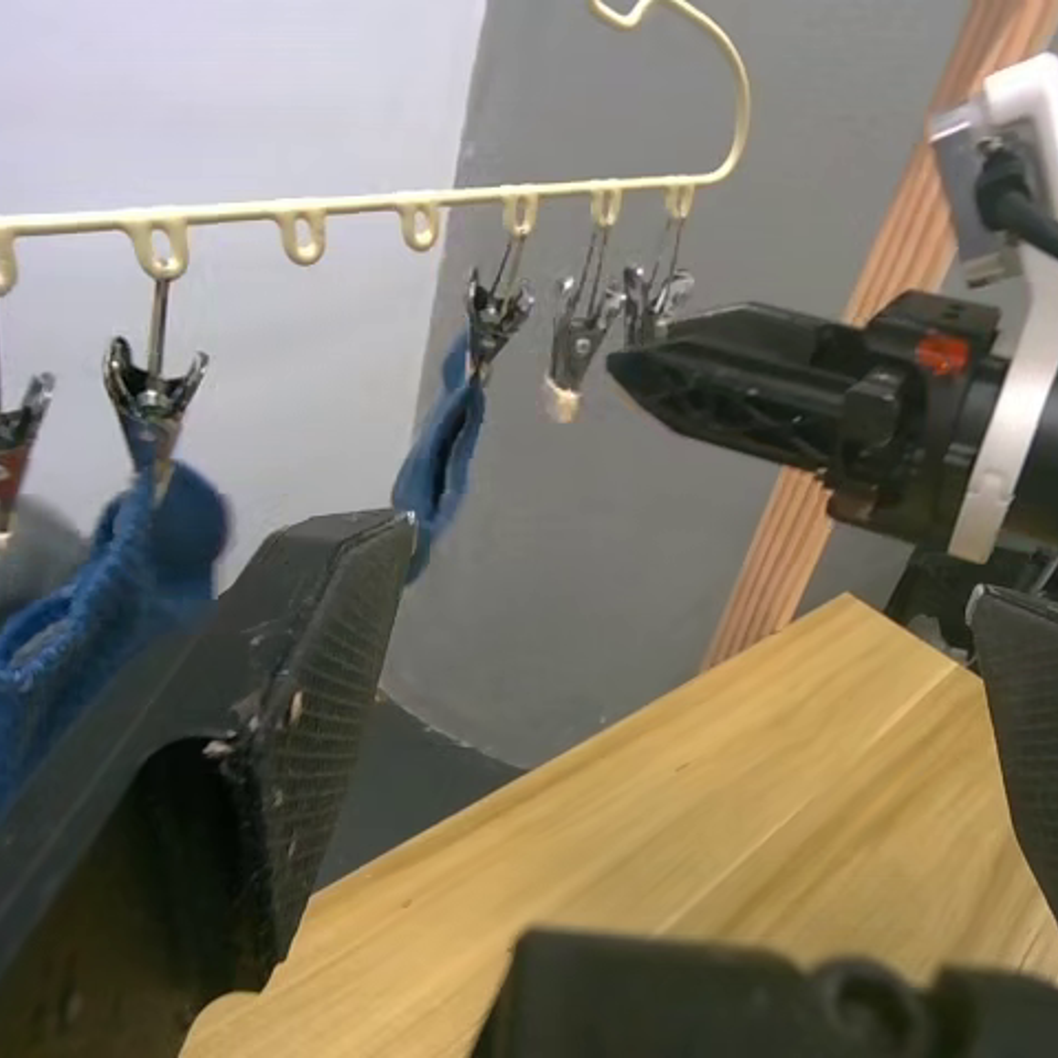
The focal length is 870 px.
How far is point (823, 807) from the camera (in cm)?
45.7
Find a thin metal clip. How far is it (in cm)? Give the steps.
Pixel: (505, 314)
Edge pixels: (468, 309), (532, 305)
Size in pixels = √((532 − 468)² + (309 − 305)²) = 64 px
Physical size ≈ 1.6 cm
Depth = focal length × physical size / size in pixels = 870 × 1.6 / 64 = 21.8 cm
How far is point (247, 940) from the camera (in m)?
0.069
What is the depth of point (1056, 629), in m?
0.090
